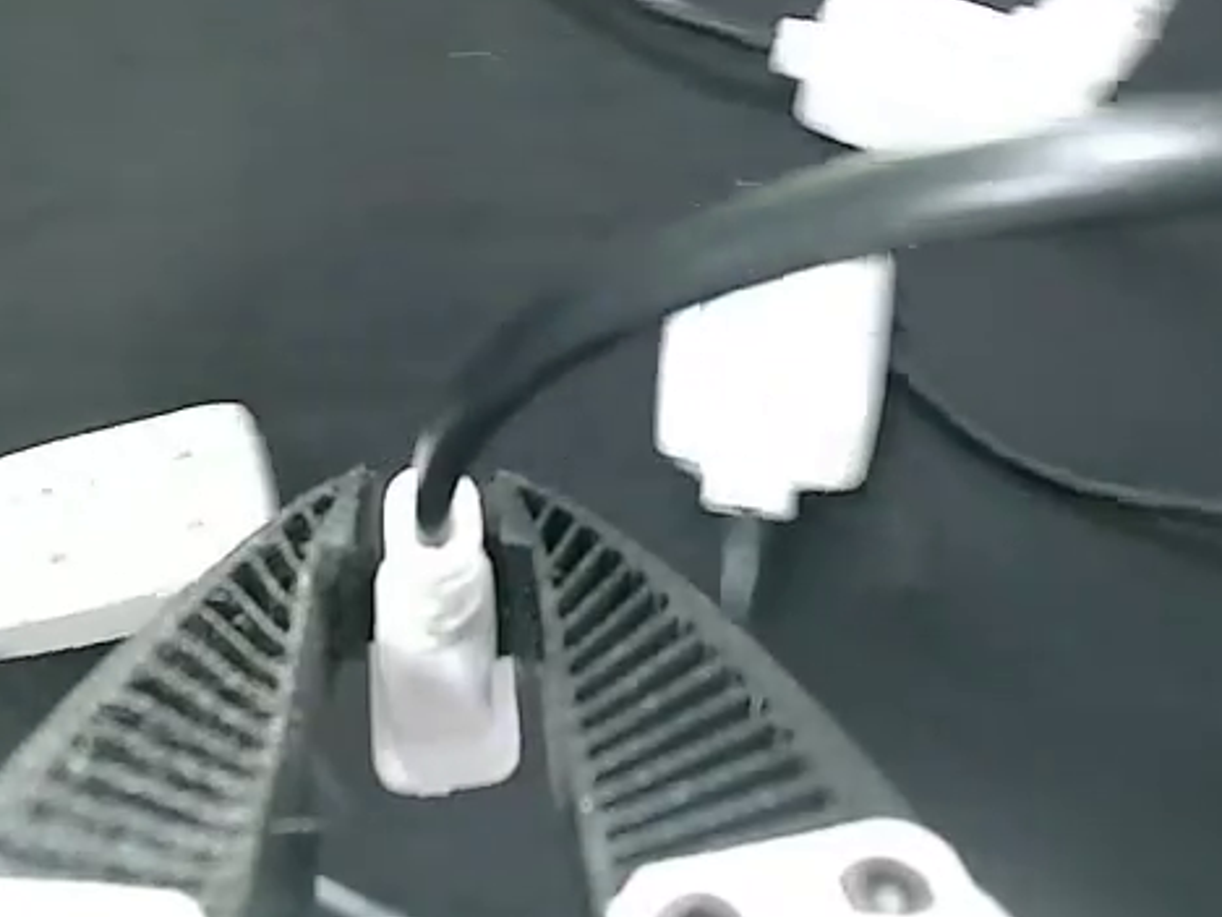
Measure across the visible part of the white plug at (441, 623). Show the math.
True size: about 1.3 cm
Edges: (374, 627), (497, 620)
Size in the image = sqrt((497 - 374)^2 + (627 - 620)^2) = 123 px
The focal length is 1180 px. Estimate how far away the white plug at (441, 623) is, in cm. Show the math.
Depth = focal length * true size / size in the image = 1180 * 1.3 / 123 = 12.5 cm
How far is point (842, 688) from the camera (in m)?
0.197
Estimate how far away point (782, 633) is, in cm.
20.1
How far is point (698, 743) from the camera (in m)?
0.090
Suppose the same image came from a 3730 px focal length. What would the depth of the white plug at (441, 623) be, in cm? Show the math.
Depth = focal length * true size / size in the image = 3730 * 1.3 / 123 = 39.4 cm
